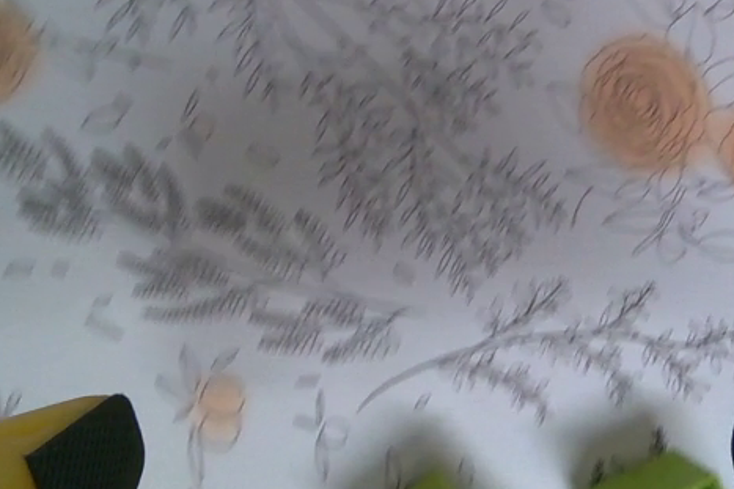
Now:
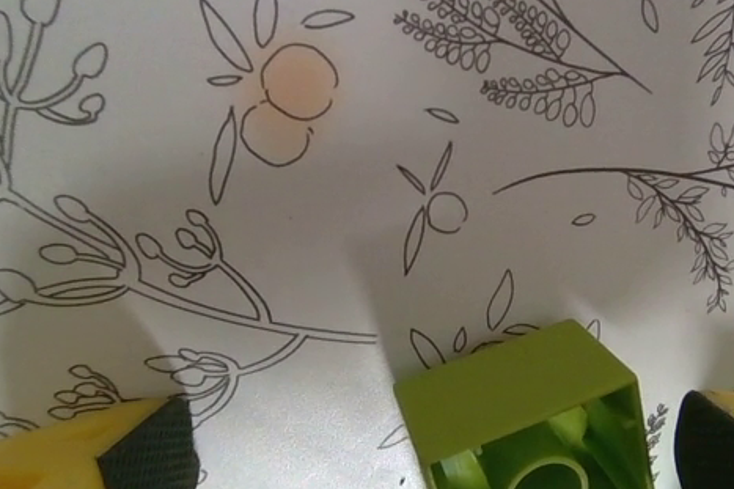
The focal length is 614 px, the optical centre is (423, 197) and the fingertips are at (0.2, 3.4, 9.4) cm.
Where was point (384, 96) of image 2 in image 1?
[271, 384]
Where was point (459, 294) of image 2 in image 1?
[364, 478]
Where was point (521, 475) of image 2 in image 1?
out of view
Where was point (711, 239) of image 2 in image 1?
[515, 378]
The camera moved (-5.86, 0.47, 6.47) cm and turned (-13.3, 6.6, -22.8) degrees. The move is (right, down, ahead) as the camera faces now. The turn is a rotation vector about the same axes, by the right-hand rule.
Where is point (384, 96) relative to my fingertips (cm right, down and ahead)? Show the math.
Match in image 1: (271, 384)
Lens distortion: small
With the camera's turn undone = (271, 384) rotated by (13.3, -6.6, 22.8) degrees = (167, 157)
Shift in x = 167 - 384 = -217 px
Pixels from centre = 167 - 423 = -256 px
Depth = (focal length * move right - pixels from centre * move ahead) / shift = (614 * (-5.86) - (-256) * 6.47) / (-217) = (-3598.04 - (-1656.32)) / (-217) = -1941.72 / (-217) = 8.9 cm
Right of the camera = (x - centre x) * depth / focal length = (384 - 423) * 8.9 / 614 = -0.6 cm
Down from the camera = (y - centre y) * depth / focal length = (96 - 197) * 8.9 / 614 = -1.5 cm
From the fingertips = (right, down, depth) - fingertips = (-0.6, -1.5, 8.9) - (0.2, 3.4, 9.4) = (-0.8, -4.9, -0.5) cm
Between the fingers? no
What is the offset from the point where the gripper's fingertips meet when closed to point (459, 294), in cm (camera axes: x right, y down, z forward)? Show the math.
Match in image 1: (364, 478)
Lens distortion: small
With the camera's turn undone = (364, 478) rotated by (13.3, -6.6, 22.8) degrees = (226, 273)
Shift in x = 226 - 459 = -233 px
Pixels from centre = 226 - 423 = -197 px
Depth = (focal length * move right - pixels from centre * move ahead) / shift = (614 * (-5.86) - (-197) * 6.47) / (-233) = (-3598.04 - (-1274.59)) / (-233) = -2323.45 / (-233) = 10.0 cm
Right of the camera = (x - centre x) * depth / focal length = (459 - 423) * 10.0 / 614 = 0.6 cm
Down from the camera = (y - centre y) * depth / focal length = (294 - 197) * 10.0 / 614 = 1.6 cm
From the fingertips = (right, down, depth) - fingertips = (0.6, 1.6, 10.0) - (0.2, 3.4, 9.4) = (0.4, -1.8, 0.6) cm
Between the fingers? maybe
